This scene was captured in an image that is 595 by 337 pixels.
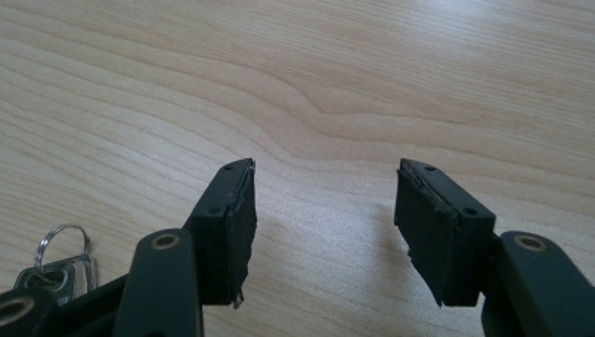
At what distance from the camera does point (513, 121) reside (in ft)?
0.45

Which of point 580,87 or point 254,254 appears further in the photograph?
point 580,87

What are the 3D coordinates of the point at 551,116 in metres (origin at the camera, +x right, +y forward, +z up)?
(0.109, 0.136, 0.022)

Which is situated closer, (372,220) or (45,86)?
(372,220)

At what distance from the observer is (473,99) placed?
0.464 ft

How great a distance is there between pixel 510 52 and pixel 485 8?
0.101ft

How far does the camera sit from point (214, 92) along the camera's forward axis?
0.15 metres

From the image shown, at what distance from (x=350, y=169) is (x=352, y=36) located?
74mm

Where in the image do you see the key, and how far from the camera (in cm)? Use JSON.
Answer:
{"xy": [56, 263], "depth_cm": 11.6}

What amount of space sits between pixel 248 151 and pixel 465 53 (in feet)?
0.37

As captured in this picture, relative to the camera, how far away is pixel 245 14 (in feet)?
0.57

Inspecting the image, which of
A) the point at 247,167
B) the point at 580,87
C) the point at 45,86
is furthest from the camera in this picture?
the point at 45,86

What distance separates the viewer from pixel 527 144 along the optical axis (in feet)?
0.43

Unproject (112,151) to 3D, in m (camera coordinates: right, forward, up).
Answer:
(-0.083, 0.143, 0.008)

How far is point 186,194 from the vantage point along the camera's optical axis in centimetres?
13.1

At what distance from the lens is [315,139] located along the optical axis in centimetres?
13.8

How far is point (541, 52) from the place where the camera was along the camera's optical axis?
15.0 cm

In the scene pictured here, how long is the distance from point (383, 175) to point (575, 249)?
0.07 metres
